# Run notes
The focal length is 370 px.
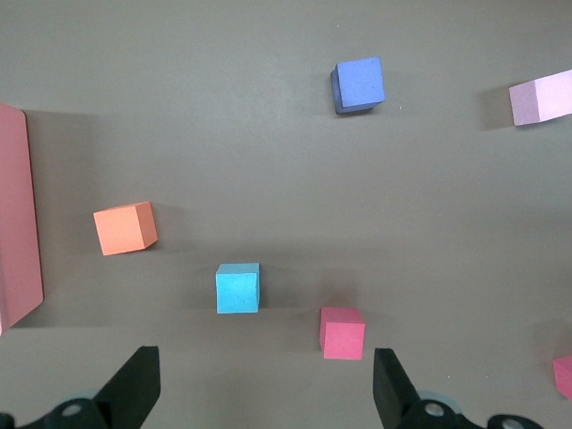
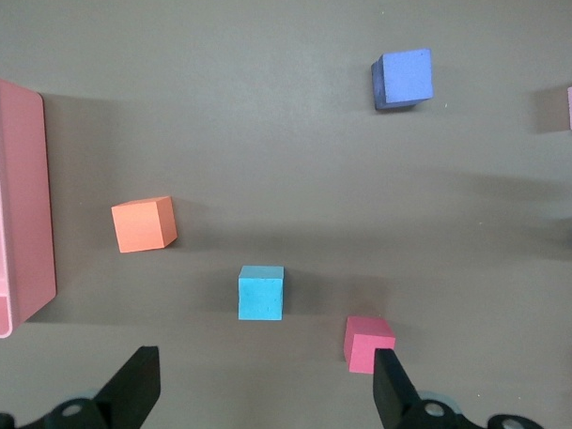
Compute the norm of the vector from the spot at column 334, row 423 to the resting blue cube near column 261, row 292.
28.3 cm
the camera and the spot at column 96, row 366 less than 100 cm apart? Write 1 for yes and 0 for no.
1
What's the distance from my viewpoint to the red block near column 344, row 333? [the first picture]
53.9 cm
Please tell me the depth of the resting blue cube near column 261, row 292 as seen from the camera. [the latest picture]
48.9 cm
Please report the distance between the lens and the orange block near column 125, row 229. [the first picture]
50.9 cm
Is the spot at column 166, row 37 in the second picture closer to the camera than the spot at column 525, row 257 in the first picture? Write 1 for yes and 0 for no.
1
